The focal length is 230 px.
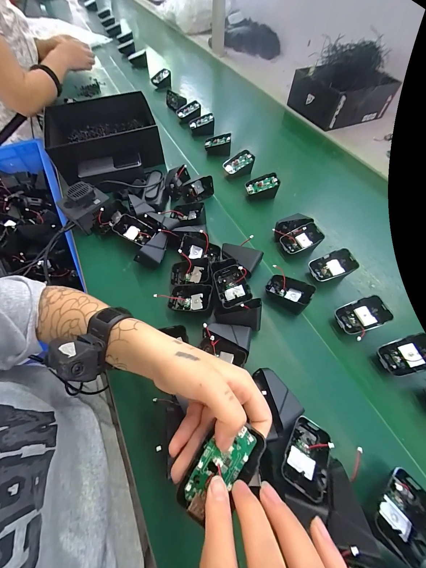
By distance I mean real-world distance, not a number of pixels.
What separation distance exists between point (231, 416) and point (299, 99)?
3.005ft

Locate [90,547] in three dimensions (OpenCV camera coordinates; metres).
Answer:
(-0.125, 0.270, 0.235)

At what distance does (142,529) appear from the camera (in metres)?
0.285

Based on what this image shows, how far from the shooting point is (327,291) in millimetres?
399

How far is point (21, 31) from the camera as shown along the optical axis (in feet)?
2.098

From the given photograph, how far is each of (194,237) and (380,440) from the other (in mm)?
382

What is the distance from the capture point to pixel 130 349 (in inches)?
8.87

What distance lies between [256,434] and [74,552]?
0.739 ft

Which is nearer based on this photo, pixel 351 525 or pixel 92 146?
pixel 351 525

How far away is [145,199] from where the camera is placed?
46.2cm

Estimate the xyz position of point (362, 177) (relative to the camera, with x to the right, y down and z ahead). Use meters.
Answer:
(0.416, -0.296, 0.640)

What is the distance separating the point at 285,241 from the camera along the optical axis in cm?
42.7

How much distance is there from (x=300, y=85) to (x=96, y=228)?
0.749 m

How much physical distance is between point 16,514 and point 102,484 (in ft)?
0.407

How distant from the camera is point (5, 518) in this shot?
16.1cm

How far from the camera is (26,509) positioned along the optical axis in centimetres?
17.7

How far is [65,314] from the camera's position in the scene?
10.52 inches

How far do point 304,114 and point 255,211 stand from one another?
466 millimetres

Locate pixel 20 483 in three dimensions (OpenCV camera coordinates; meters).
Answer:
(-0.149, 0.154, 0.177)

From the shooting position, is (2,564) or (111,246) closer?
(2,564)

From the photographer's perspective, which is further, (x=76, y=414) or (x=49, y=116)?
(x=49, y=116)

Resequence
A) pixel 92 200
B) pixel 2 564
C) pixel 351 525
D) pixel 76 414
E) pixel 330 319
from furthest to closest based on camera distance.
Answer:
pixel 92 200
pixel 330 319
pixel 76 414
pixel 351 525
pixel 2 564

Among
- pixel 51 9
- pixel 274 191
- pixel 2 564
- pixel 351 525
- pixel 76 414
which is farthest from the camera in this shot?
pixel 51 9
